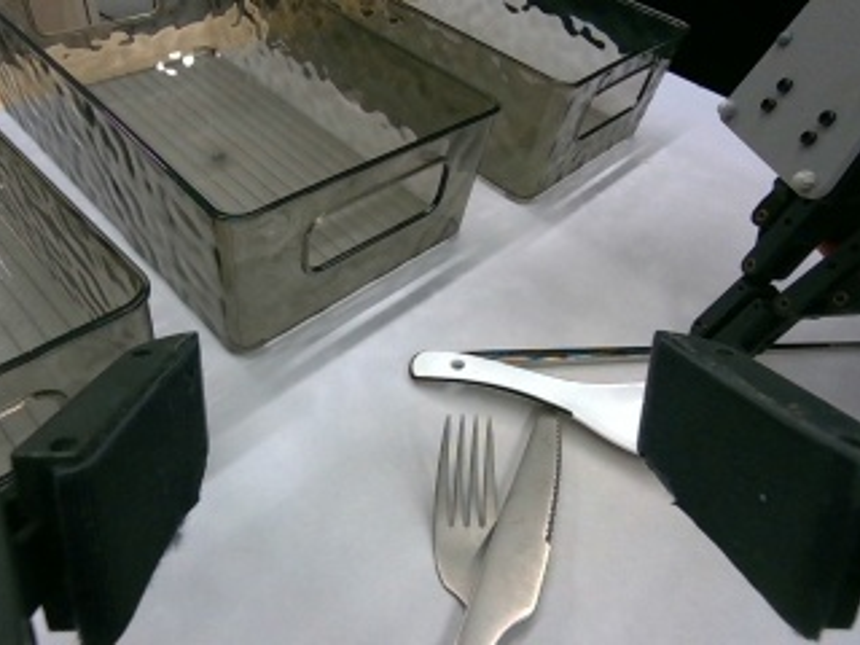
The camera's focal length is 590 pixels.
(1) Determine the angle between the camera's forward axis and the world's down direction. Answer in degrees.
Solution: about 43 deg
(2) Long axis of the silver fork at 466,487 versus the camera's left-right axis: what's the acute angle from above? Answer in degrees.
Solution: about 86 deg
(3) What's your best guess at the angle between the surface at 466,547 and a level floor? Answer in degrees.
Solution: about 0 deg
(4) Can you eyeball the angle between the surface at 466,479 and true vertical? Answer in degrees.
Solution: about 88 deg
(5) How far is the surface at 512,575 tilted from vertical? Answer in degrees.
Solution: about 81 deg
